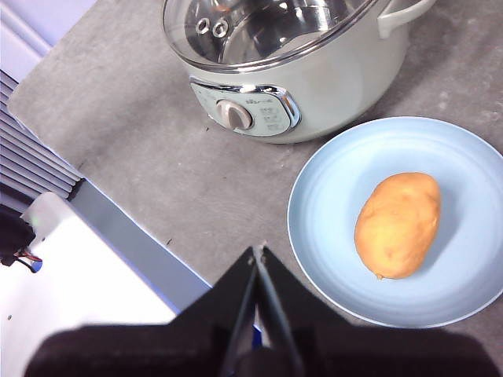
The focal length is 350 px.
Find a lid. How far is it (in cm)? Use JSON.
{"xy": [225, 35], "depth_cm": 43.0}
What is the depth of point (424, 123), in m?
0.348
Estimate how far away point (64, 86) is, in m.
0.647
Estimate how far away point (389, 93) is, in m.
0.403
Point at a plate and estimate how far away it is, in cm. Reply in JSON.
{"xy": [458, 280], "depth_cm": 29.5}
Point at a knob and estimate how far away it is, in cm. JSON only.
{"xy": [234, 117], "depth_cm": 35.0}
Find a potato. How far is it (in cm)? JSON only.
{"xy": [397, 224], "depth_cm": 27.7}
